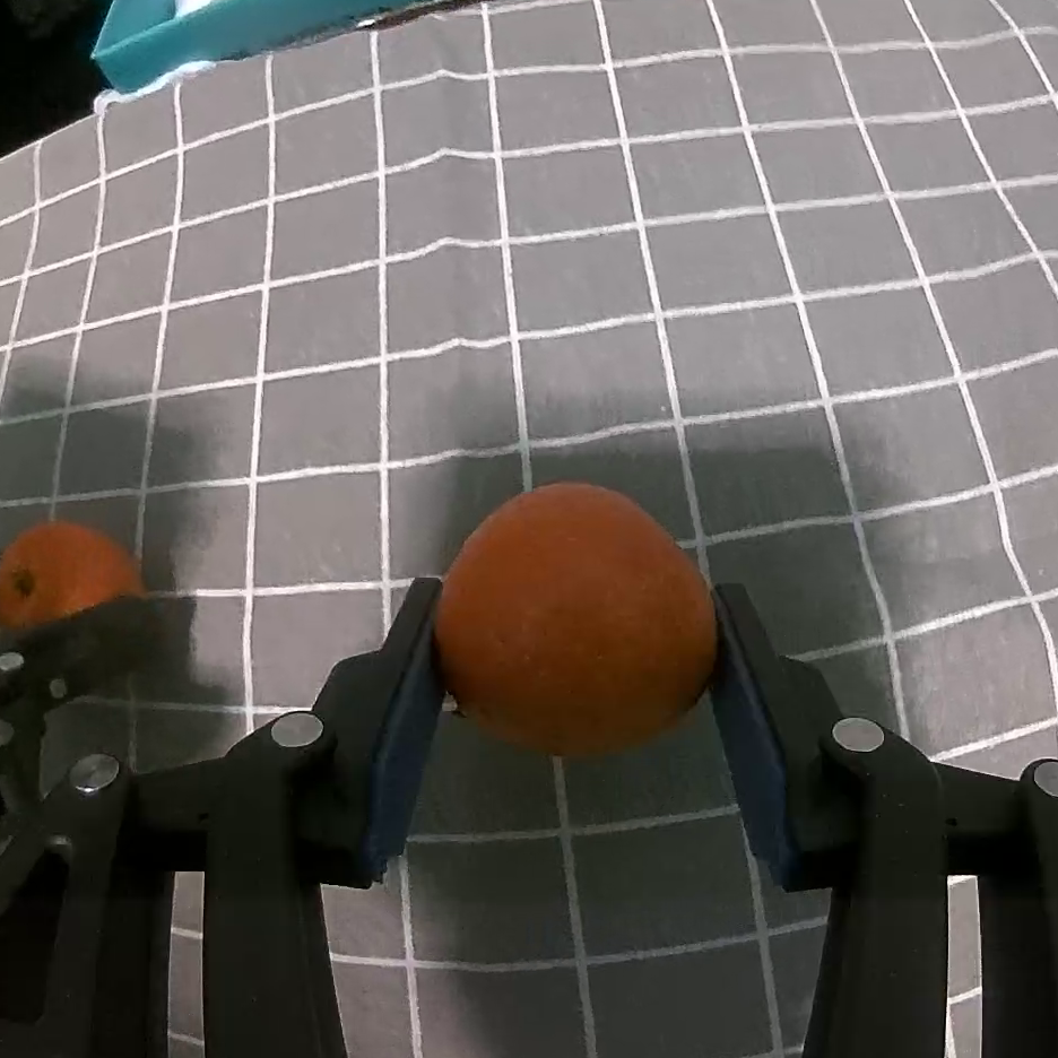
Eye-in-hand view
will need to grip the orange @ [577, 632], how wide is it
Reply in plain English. About 4.1 cm, judging by the image.
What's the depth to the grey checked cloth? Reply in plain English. 18.7 cm.
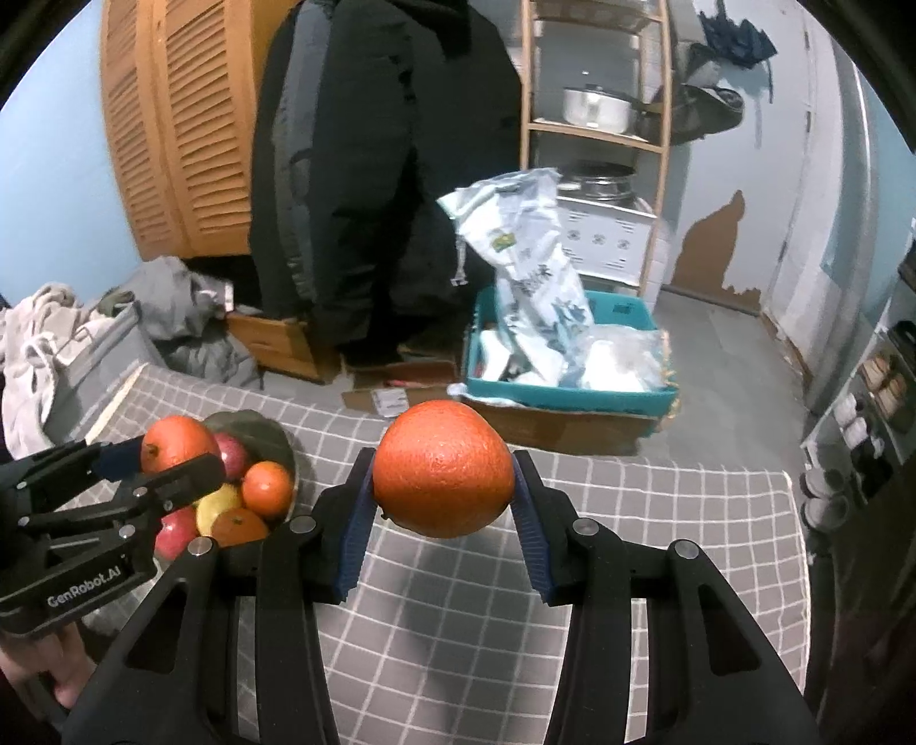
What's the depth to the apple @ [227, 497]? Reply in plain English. 31.9 cm.
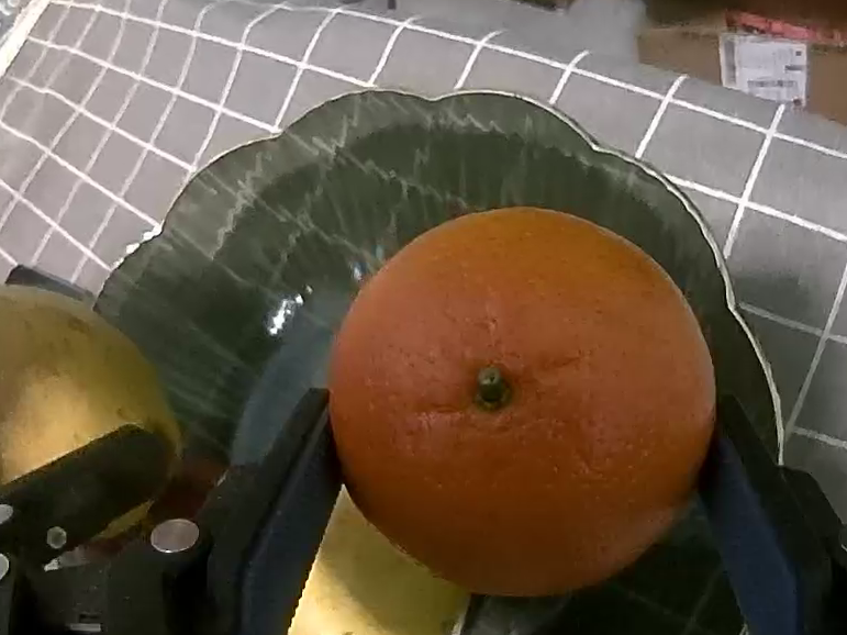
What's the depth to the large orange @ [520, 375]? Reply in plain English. 9.0 cm.
